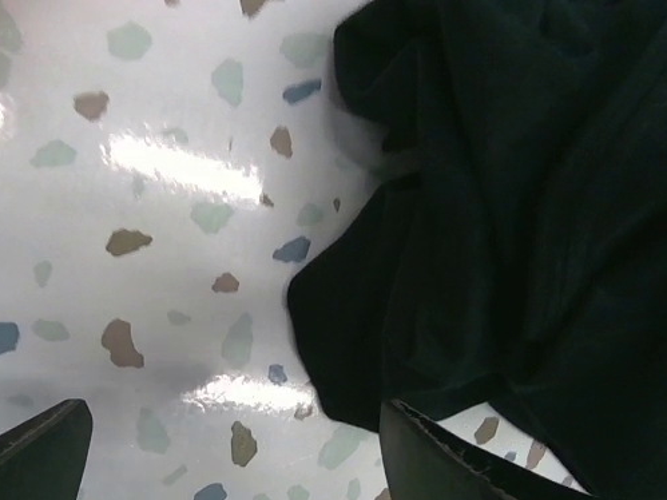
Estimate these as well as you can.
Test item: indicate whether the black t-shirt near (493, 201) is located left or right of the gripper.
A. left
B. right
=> B. right
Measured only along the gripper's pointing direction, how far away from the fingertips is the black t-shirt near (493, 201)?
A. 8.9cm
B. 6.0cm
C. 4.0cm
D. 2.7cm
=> D. 2.7cm
